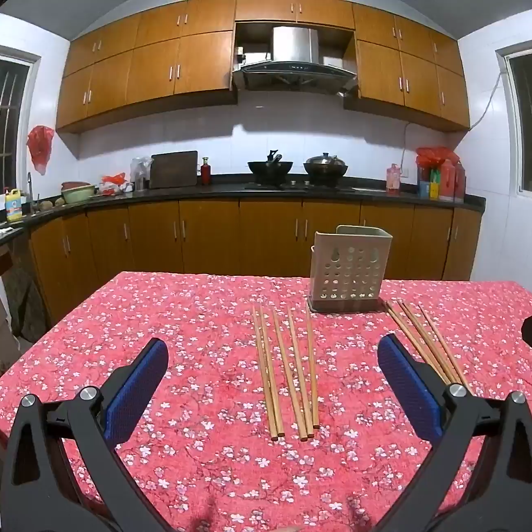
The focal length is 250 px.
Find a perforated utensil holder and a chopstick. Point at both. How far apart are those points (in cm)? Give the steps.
Perforated utensil holder: pixel (350, 259), depth ≈ 40.7 cm
Chopstick: pixel (279, 335), depth ≈ 37.3 cm
Difference across the image ≈ 16.5 cm
Depth difference = 40.7 - 37.3 = 3.4 cm
Distance = √(difference across the image² + depth difference²) = √(16.5² + 3.4²) = 16.8 cm
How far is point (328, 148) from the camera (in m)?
1.90
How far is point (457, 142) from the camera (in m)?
1.70
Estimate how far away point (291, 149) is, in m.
1.90
